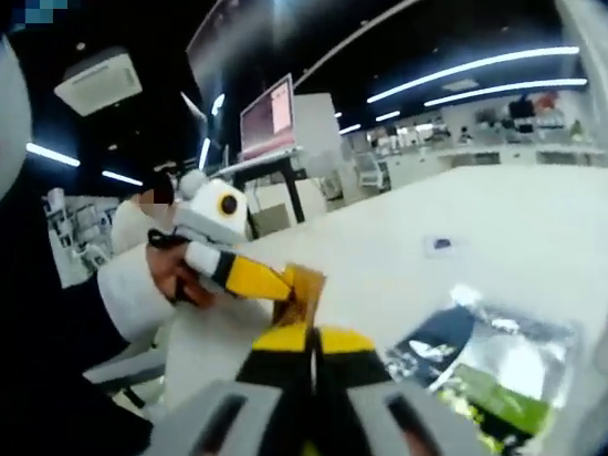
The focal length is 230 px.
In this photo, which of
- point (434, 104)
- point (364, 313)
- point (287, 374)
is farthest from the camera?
point (434, 104)

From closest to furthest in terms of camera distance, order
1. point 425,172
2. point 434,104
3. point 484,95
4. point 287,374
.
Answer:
point 287,374, point 425,172, point 484,95, point 434,104

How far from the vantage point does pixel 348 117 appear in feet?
17.041

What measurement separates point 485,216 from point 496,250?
0.129 m

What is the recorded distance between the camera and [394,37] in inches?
101.17

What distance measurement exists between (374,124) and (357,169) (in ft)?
7.735

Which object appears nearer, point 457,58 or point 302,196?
point 302,196

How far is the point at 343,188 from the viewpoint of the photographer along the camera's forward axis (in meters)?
3.851

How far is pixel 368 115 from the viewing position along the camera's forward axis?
492.8cm

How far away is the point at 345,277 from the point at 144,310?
23.9 cm

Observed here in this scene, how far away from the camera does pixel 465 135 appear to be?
3842mm

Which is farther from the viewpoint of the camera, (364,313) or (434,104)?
(434,104)

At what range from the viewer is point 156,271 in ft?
0.702

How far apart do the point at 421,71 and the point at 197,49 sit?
4.801 m

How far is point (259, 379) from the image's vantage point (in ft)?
0.225

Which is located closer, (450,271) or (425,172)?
(450,271)

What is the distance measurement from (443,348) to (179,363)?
0.693ft

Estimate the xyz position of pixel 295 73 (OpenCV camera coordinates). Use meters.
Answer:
(-0.182, -2.863, 3.626)

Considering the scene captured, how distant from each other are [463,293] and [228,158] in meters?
1.424

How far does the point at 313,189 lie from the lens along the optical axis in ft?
6.959

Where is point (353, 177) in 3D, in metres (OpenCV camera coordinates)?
(0.783, -0.806, 3.594)

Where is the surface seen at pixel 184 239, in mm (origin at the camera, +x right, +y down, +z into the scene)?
(-118, 12, 207)

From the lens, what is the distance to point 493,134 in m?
3.344
